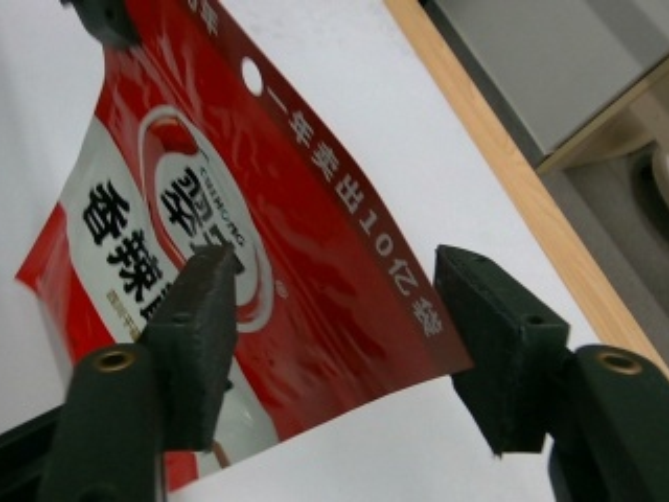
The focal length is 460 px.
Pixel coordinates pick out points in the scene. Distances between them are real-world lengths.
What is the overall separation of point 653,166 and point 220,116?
1.956m

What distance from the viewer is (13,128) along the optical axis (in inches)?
11.47

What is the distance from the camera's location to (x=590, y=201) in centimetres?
158.1

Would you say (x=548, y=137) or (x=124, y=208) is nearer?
(x=124, y=208)

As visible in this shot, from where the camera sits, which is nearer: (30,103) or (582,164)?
(30,103)

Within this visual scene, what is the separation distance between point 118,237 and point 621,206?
1810 millimetres

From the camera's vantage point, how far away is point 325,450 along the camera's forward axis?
27.3 centimetres

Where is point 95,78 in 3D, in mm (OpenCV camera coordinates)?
(-185, -134, 335)

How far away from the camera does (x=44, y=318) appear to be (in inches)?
9.64

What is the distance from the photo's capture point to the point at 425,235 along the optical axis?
38.8 centimetres

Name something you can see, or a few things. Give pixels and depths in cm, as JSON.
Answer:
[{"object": "packet", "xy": [272, 210], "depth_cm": 12.7}]

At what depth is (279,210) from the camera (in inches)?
4.94

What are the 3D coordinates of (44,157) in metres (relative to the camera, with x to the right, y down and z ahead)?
(-0.196, -0.063, 0.290)

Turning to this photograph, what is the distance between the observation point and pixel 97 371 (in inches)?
2.40

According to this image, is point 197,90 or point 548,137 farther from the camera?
point 548,137

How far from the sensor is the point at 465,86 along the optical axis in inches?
21.70

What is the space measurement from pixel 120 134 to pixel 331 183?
10.2 cm

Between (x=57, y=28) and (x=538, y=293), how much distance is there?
1.493 feet
